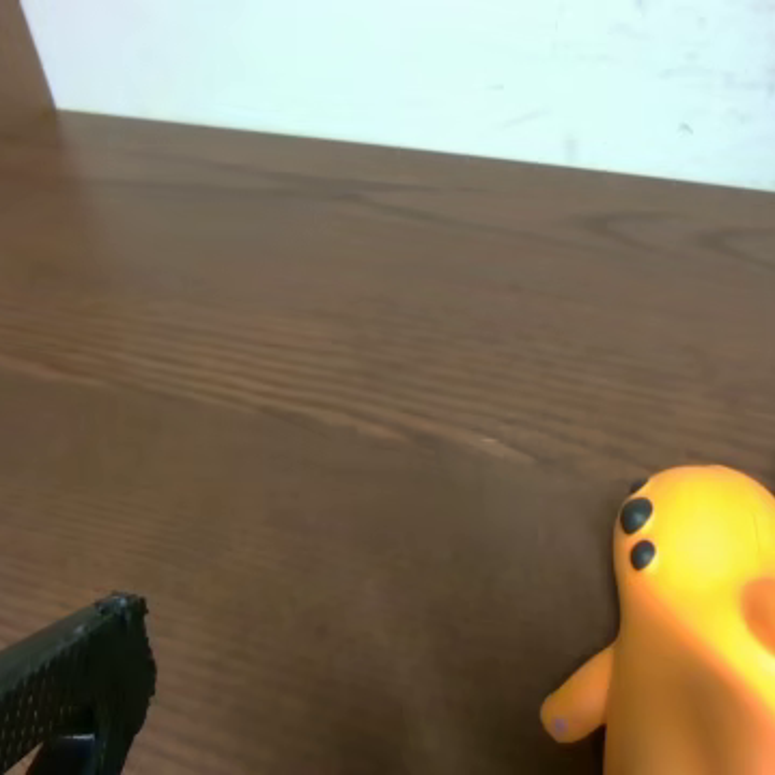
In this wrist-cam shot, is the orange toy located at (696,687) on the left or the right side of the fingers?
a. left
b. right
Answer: b.
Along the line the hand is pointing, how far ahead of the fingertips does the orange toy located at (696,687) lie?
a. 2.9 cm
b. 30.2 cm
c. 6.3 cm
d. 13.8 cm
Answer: c.
